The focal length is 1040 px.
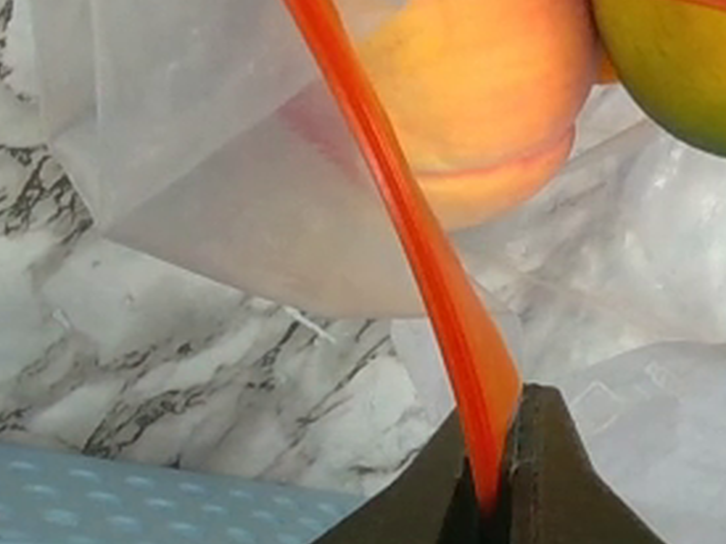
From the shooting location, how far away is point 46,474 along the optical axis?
0.902 ft

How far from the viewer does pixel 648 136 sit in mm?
371

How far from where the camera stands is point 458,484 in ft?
0.338

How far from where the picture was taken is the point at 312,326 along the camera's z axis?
32.4 cm

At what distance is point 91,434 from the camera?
11.85 inches

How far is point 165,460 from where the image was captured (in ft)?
1.030

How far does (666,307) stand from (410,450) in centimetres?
12.1

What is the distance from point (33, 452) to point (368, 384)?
0.101 m

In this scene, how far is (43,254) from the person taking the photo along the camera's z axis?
0.282 m

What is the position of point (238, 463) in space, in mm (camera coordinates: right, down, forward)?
(-36, 58, 326)

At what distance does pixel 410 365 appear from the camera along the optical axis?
345mm

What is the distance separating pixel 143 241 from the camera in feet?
0.949

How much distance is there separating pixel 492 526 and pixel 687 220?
1.048 ft

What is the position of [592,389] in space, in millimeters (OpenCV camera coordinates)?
(87, 45, 386)

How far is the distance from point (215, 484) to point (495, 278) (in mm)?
114

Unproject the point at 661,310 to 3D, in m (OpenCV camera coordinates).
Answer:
(0.118, 0.015, 0.398)

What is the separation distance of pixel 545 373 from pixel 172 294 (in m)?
0.143
